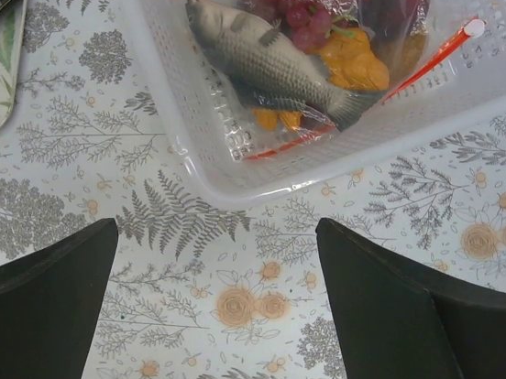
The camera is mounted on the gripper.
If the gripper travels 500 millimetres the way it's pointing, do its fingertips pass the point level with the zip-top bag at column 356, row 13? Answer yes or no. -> yes
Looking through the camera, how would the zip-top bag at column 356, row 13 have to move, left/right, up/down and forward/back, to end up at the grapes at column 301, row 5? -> left: 46 millimetres / up: 8 millimetres / forward: 3 millimetres
